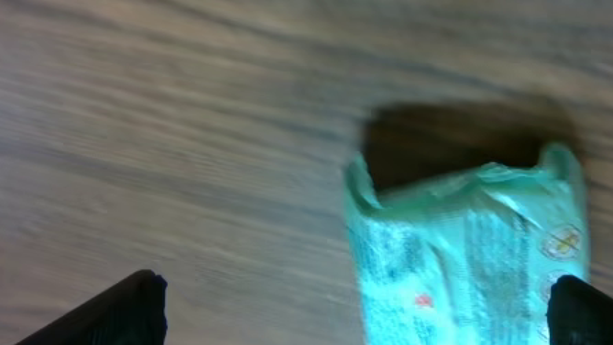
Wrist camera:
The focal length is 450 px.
[request] How far from the tips of my gripper is the mint-green packet? A rough figure will do.
[reply] 46 mm
